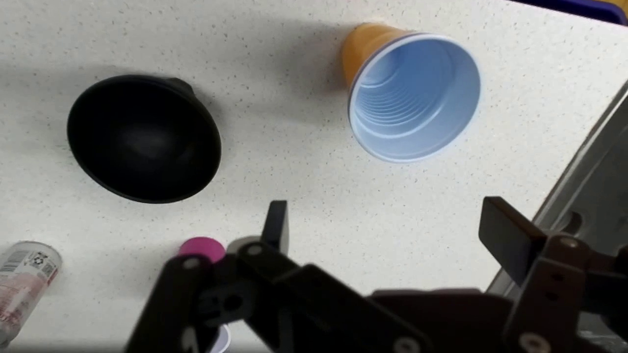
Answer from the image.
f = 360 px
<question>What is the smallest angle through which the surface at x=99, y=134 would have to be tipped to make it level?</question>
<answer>67 deg</answer>
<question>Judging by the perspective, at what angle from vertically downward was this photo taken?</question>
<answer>34 deg</answer>
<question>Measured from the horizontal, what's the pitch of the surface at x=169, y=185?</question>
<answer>77 deg</answer>
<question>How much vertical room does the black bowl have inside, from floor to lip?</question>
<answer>5.1cm</answer>
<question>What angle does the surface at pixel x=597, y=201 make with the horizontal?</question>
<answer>2 deg</answer>
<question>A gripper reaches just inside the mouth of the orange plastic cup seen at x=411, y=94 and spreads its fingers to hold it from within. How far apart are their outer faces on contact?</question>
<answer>8.5cm</answer>
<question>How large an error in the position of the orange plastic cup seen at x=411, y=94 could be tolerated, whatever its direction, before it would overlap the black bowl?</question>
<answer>11.1cm</answer>
